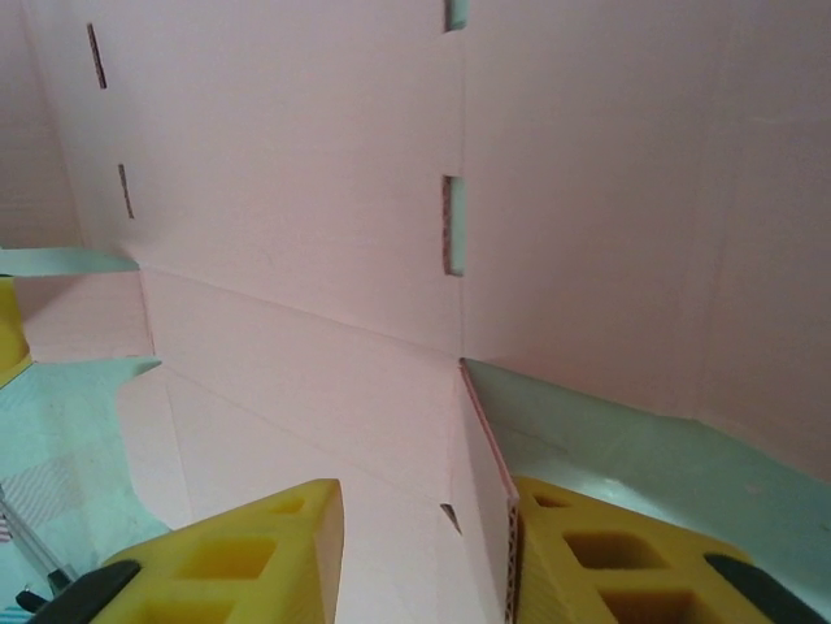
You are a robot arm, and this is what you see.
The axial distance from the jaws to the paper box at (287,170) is 6.6cm.
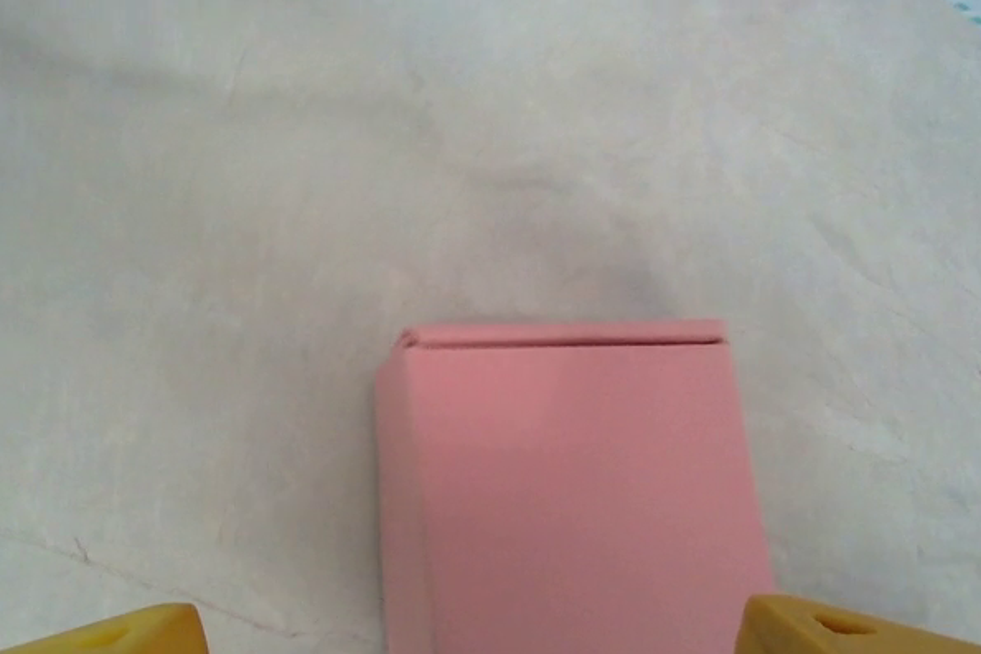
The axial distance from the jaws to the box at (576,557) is 5.9cm.
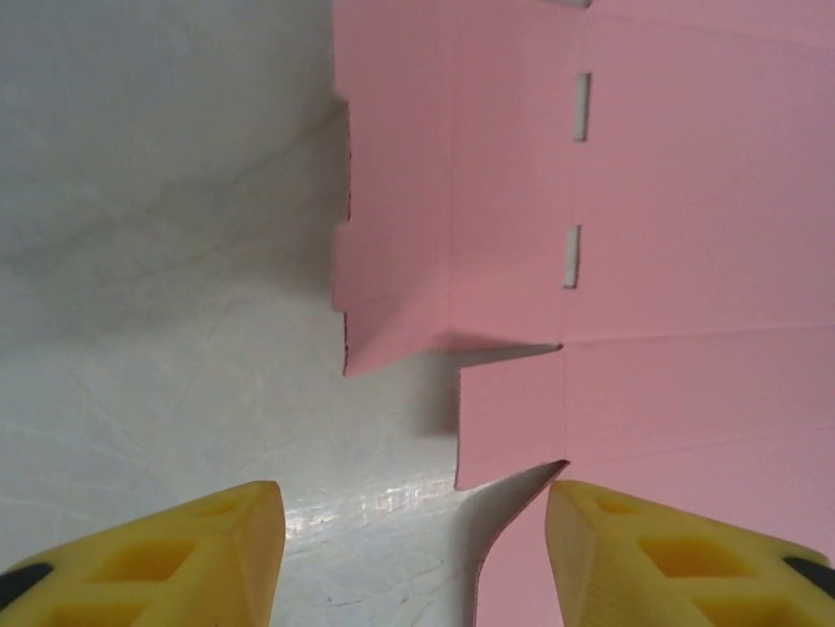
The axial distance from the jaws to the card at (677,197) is 10.3cm.
